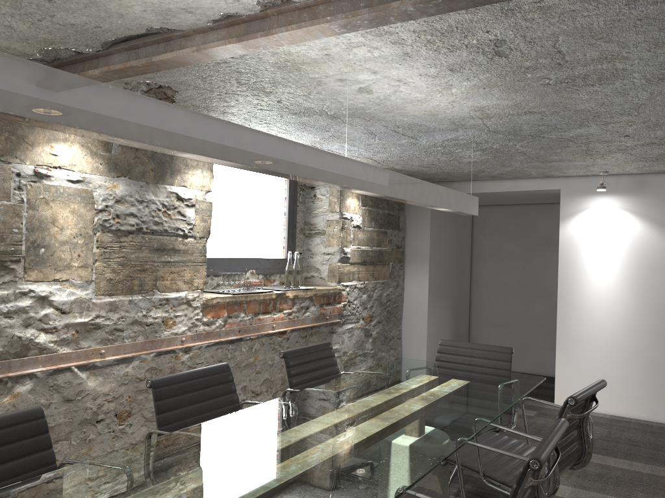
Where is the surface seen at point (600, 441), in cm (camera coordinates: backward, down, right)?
(-436, 146, 203)

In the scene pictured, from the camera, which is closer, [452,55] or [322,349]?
[452,55]

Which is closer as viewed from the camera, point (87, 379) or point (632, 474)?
point (87, 379)

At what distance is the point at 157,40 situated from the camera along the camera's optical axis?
6.97ft

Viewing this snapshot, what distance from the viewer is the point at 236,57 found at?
230 centimetres

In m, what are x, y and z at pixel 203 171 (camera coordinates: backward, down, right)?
(-3.64, -0.49, -0.82)

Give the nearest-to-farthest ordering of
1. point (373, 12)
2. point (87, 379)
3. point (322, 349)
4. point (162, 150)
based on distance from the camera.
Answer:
point (162, 150) < point (373, 12) < point (87, 379) < point (322, 349)

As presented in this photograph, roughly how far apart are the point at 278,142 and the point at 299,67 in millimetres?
755

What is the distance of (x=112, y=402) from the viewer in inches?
122

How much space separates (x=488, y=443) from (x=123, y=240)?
2.17 metres

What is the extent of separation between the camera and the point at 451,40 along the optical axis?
2.05 m

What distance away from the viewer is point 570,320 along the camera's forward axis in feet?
17.5

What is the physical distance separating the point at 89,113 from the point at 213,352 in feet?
8.83

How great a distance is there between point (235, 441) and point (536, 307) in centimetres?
553

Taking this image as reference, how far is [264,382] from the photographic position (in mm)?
4204

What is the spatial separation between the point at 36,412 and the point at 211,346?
1818 mm

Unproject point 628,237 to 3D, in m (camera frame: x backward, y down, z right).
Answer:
(-5.09, -0.11, 2.61)

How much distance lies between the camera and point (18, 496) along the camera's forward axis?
5.01 ft

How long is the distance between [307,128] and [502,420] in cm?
211

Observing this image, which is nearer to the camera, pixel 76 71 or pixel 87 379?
pixel 76 71

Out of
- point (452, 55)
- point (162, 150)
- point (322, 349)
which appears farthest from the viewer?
point (322, 349)

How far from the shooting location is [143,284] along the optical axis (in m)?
3.26

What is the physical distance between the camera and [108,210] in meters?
3.04
